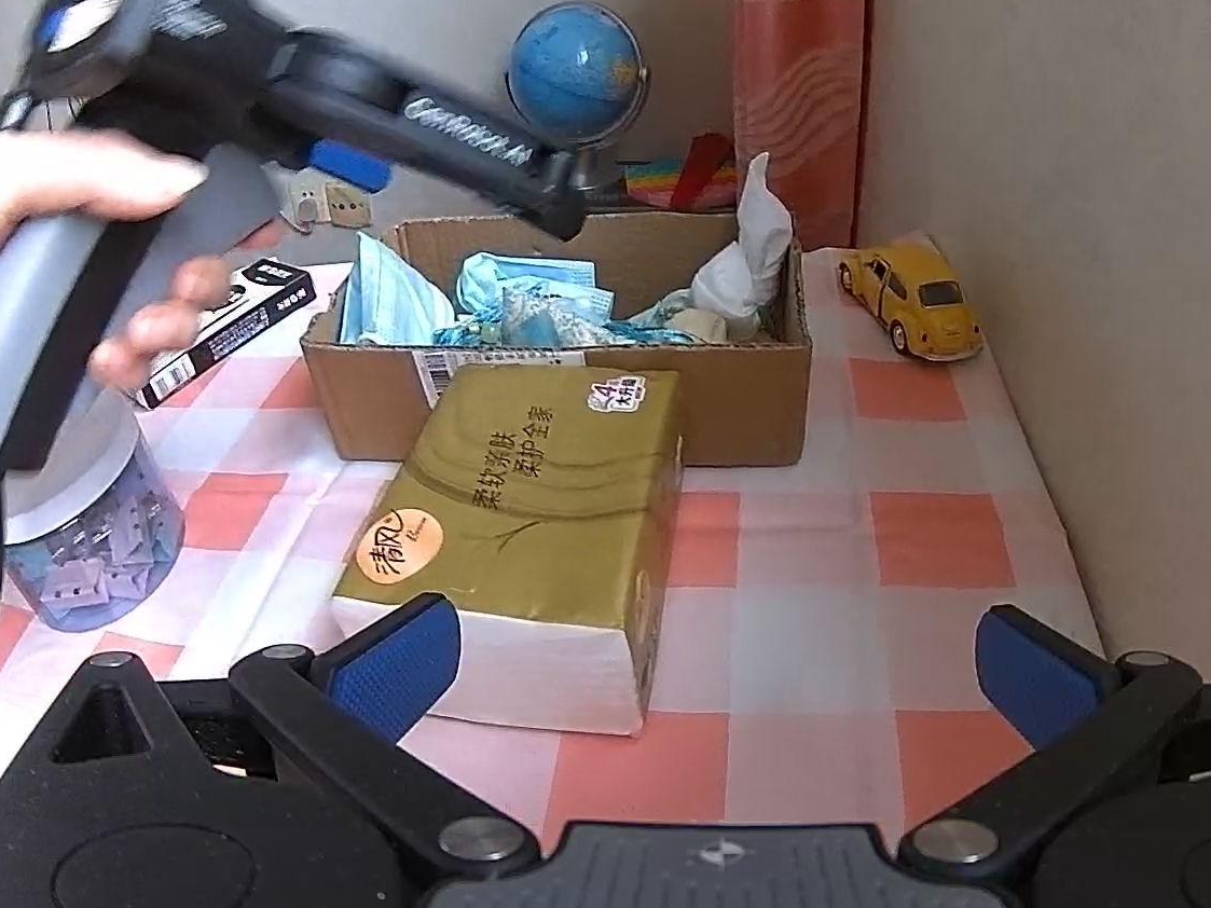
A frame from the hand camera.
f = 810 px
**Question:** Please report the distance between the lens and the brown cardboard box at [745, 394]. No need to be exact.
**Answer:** 33 cm.

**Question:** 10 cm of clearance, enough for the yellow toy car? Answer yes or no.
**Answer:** Yes.

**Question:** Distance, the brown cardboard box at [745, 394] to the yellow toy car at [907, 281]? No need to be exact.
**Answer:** 15 cm.

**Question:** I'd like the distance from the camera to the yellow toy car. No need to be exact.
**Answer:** 44 cm.

